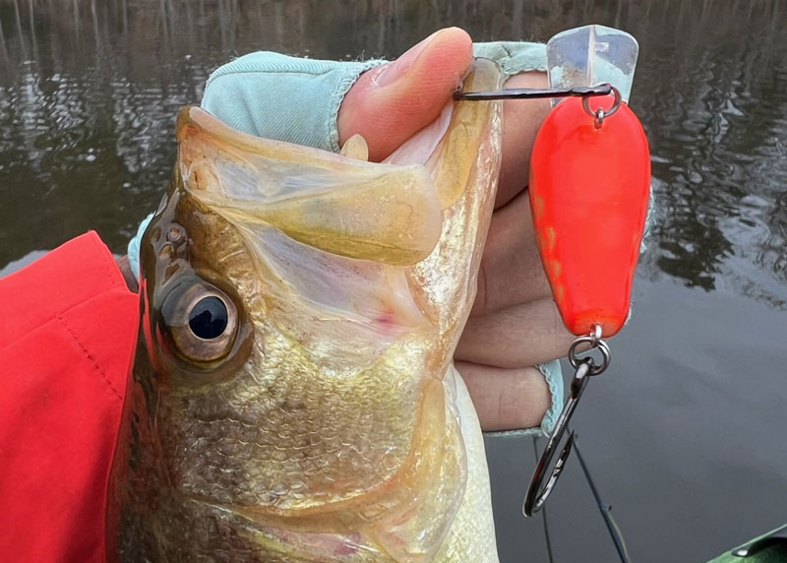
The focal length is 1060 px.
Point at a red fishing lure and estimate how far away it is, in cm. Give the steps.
Position in the image: (589, 210)
Opposite edges: (589, 99), (591, 332)
Apparent span = sqrt((591 - 589)^2 + (332 - 99)^2) = 233 px
Real span: about 5.6 cm
Depth = focal length * real span / apparent span = 1060 * 5.6 / 233 = 25.5 cm
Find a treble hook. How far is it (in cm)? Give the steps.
Position in the image: (562, 423)
Opposite edges: (530, 514), (599, 327)
Apparent span = sqrt((599 - 530)^2 + (514 - 327)^2) = 199 px
Real span: about 5.1 cm
Depth = focal length * real span / apparent span = 1060 * 5.1 / 199 = 27.2 cm
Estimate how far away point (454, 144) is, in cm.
26.5
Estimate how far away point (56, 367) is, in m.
0.312
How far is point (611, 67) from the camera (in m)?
0.263
